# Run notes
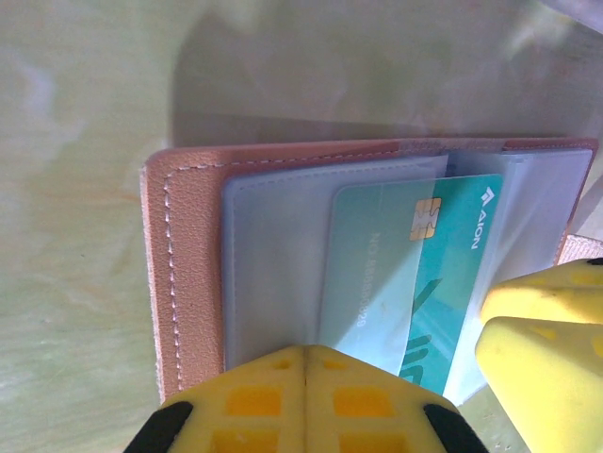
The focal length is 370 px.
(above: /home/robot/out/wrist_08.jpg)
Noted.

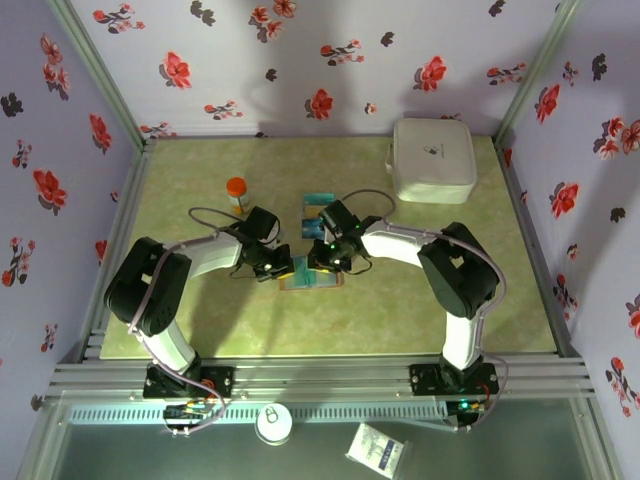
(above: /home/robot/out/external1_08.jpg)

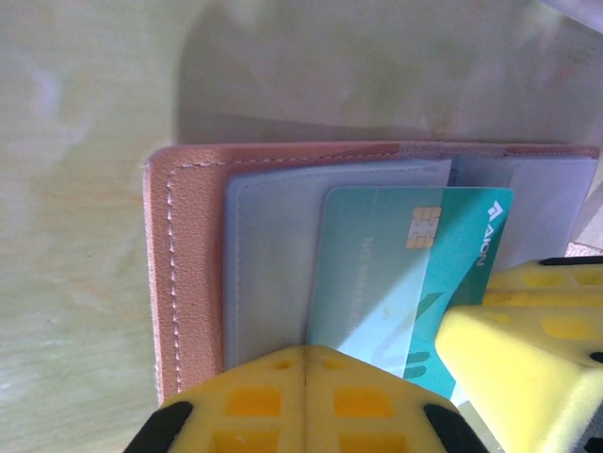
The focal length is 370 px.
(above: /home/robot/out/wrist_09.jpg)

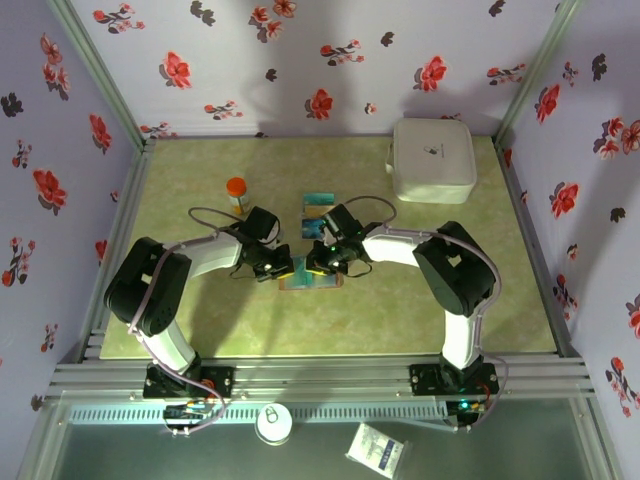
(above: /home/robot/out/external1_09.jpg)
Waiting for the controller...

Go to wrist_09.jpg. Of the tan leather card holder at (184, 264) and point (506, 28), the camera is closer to the tan leather card holder at (184, 264).
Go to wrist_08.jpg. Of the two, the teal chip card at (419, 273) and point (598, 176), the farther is point (598, 176).
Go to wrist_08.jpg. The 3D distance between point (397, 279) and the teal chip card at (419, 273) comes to 8mm.
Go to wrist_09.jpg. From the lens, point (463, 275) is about 104mm away.
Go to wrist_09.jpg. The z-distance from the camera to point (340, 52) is 77mm.
